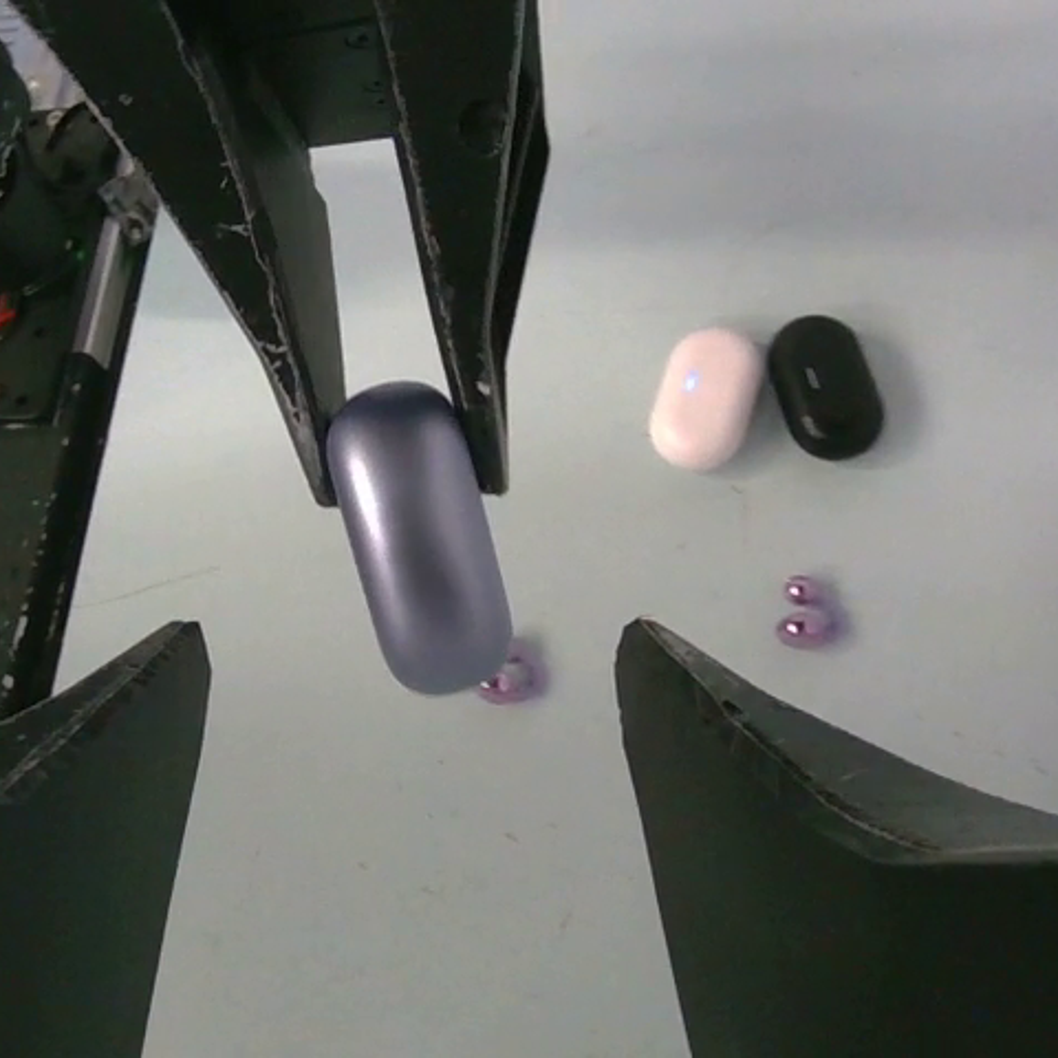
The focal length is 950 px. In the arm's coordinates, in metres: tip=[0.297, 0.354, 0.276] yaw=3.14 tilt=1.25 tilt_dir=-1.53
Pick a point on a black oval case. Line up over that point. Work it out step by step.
Black oval case: pixel (818, 373)
Where the gripper would land: (438, 683)
Gap right in the image ≈ 0.138 m
Gap up in the image ≈ 0.166 m
Image right, in the arm's axes = (cos(yaw), sin(yaw)) = (cos(3.14), sin(3.14)) = (-1.000, 0.002)
Image up, in the arm's axes = (-sin(yaw), cos(yaw)) = (-0.002, -1.000)
Move = gap right × image right + gap up × image up = 0.138 × (-1.000, 0.002) + 0.166 × (-0.002, -1.000) = (-0.138, -0.166) m
Target = tip + move = (0.297, 0.354) + (-0.138, -0.166) = (0.159, 0.188) m
Length of the move = √((-0.138)² + (-0.166)²) = 0.216 m
Already lined up (within 0.02 m)? 0.216 ≥ 0.02, so no
